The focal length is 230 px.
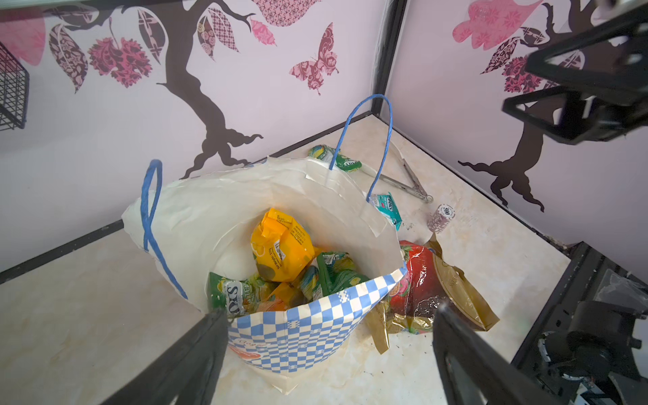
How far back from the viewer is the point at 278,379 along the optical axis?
363 mm

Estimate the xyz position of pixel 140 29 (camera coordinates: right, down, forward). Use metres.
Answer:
(-0.334, -0.275, 0.404)

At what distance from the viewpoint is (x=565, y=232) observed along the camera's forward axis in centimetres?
62.2

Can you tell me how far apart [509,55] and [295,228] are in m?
0.66

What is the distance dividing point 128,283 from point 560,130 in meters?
0.76

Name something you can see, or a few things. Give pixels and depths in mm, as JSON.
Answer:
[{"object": "orange packet", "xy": [280, 254], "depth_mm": 429}]

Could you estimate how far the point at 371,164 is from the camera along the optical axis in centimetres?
72.9

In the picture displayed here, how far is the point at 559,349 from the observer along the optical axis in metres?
0.40

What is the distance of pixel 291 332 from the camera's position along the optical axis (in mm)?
231

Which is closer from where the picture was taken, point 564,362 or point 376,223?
point 376,223

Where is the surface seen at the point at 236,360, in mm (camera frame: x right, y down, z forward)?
(-160, 277, 401)

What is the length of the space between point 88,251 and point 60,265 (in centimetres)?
4.9

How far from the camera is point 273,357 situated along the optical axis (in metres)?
0.27

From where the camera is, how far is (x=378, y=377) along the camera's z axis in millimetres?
401

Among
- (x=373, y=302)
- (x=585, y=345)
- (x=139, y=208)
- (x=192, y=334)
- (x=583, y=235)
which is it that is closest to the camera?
(x=192, y=334)

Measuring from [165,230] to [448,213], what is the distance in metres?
0.57

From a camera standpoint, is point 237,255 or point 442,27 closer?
point 237,255

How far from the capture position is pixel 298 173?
377 millimetres
